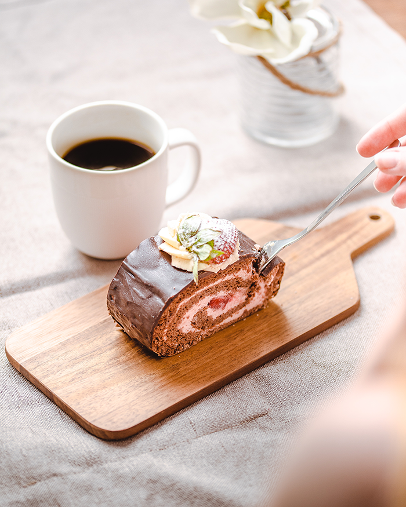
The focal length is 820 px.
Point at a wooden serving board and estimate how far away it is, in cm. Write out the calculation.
Position in the image: (206, 367)
Edge pixels: (46, 393), (391, 228)
Size in the image = √((391 - 46)² + (393 - 228)²) = 382 px
Physical size ≈ 24.7 cm
Distance = focal length · physical size / size in the image = 820 · 24.7 / 382 = 53.0 cm
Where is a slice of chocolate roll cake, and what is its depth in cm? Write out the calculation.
Position in the image: (191, 283)
Edge pixels: (111, 314), (279, 258)
Size in the image = √((279 - 111)² + (314 - 258)²) = 177 px
Physical size ≈ 11.2 cm
Distance = focal length · physical size / size in the image = 820 · 11.2 / 177 = 51.9 cm
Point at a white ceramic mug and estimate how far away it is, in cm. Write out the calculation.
Position in the image: (120, 191)
Edge pixels: (94, 256), (136, 105)
Size in the image = √((136 - 94)² + (256 - 105)²) = 157 px
Physical size ≈ 10.9 cm
Distance = focal length · physical size / size in the image = 820 · 10.9 / 157 = 56.9 cm
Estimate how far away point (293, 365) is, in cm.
53.3
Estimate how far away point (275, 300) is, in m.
0.565
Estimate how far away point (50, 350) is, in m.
0.522
